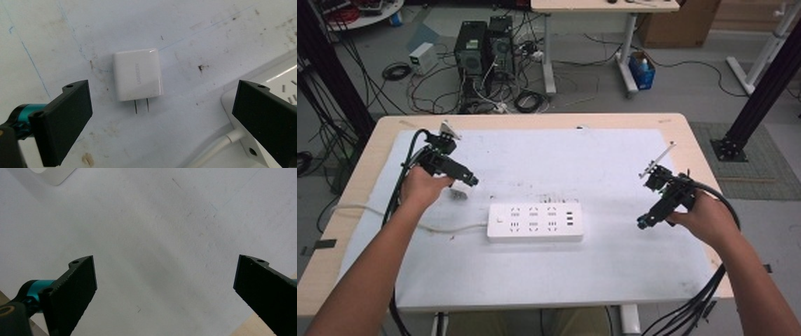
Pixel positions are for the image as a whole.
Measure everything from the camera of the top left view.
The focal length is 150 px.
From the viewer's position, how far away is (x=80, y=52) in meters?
0.170

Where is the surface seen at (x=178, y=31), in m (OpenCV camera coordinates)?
(0.036, -0.063, 0.180)

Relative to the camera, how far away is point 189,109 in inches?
6.97

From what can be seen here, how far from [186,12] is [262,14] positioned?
9.8 centimetres

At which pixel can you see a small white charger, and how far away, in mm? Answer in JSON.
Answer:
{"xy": [139, 74], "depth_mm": 148}

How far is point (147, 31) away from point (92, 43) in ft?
0.212

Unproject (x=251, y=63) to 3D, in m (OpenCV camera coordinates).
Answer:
(0.127, -0.026, 0.186)

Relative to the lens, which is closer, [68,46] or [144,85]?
[144,85]

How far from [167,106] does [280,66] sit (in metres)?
0.140

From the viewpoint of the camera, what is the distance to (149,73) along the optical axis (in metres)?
0.149

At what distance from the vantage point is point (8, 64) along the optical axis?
0.163m

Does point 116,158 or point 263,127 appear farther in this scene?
point 116,158

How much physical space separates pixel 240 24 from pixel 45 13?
23.1 cm

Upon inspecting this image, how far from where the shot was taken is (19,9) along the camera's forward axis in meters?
0.166

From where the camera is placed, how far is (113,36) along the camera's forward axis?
6.84 inches

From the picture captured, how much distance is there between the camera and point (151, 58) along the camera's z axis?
5.91 inches

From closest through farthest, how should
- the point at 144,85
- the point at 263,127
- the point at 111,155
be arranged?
the point at 263,127 < the point at 144,85 < the point at 111,155

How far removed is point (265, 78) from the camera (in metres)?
0.162
